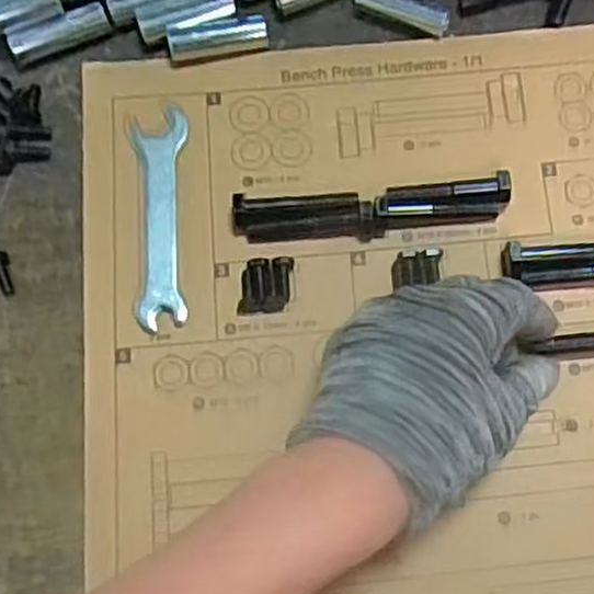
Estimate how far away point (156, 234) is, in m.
0.37
